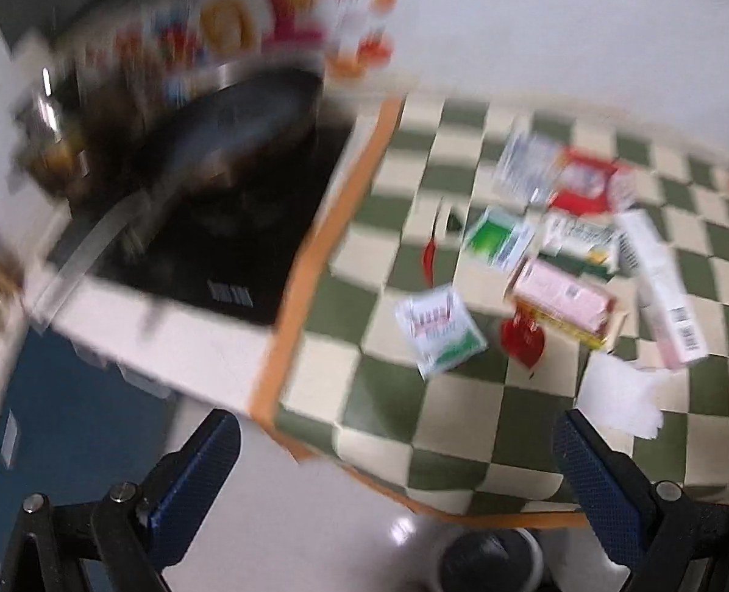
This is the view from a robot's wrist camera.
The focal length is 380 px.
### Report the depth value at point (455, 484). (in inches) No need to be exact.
About 13 in.

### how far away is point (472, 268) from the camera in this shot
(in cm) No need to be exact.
About 42 cm.

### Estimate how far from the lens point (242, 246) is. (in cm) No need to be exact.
About 51 cm.

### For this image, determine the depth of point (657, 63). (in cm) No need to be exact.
About 37 cm.

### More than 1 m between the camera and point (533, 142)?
No.

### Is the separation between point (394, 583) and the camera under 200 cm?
Yes.

